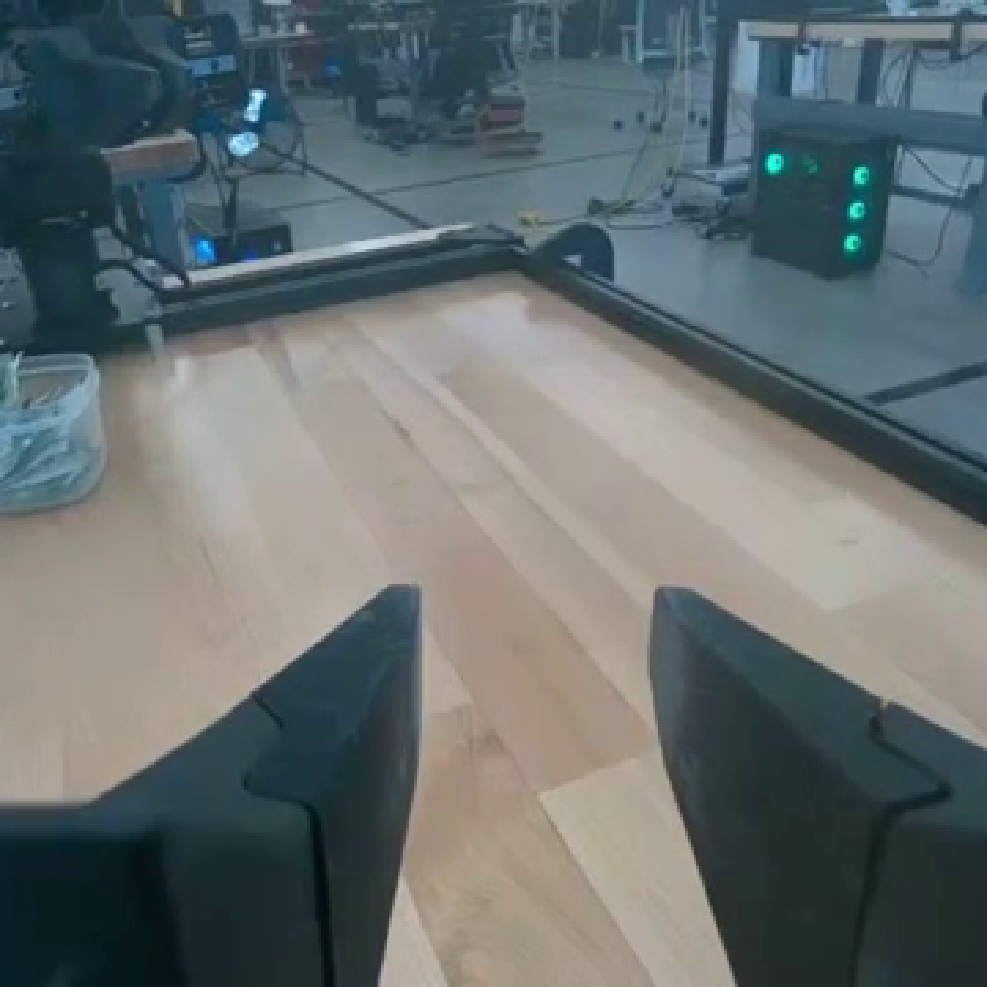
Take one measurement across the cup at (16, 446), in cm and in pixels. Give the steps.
Real size ≈ 8.4 cm
Opposite edges: (16, 355), (16, 514)
Size in pixels = 514 - 355 = 159 px
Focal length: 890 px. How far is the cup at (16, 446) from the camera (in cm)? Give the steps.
Distance from the camera = focal length · real size / size in pixels = 890 · 8.4 / 159 = 47.0 cm
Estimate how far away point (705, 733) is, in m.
0.086
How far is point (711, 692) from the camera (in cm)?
8.5
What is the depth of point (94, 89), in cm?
48.7
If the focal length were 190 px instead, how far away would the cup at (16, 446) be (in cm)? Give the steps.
Distance from the camera = focal length · real size / size in pixels = 190 · 8.4 / 159 = 10.0 cm
